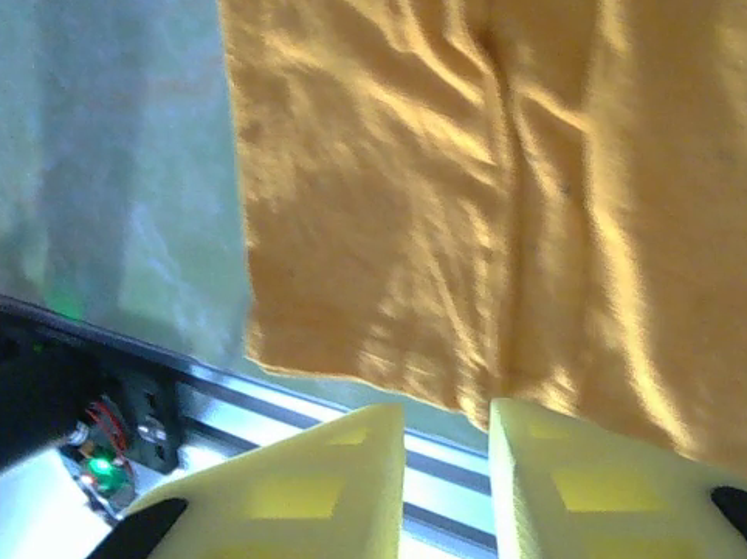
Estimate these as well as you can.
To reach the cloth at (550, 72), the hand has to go right.
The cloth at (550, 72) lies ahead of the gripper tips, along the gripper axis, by 12 centimetres.
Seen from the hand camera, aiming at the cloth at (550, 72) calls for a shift up.
